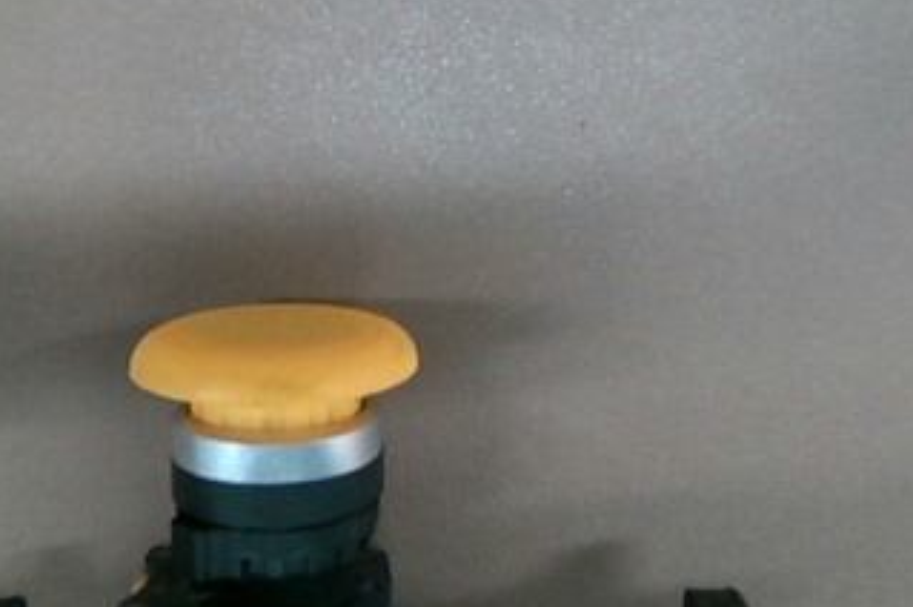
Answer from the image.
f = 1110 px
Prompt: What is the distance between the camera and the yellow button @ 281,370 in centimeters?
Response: 15 cm

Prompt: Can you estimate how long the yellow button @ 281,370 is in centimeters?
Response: 4 cm

